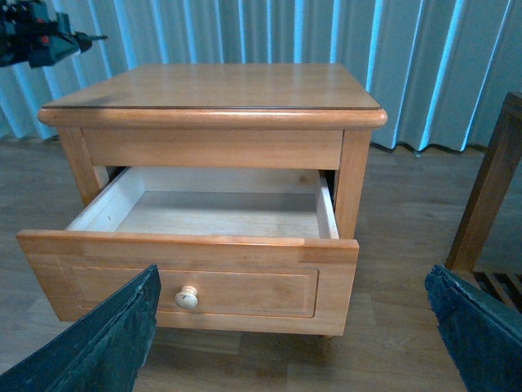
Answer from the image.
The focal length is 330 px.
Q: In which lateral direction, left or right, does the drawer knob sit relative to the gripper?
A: Left
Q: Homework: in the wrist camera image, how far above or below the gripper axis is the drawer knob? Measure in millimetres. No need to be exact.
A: Down by 203 mm
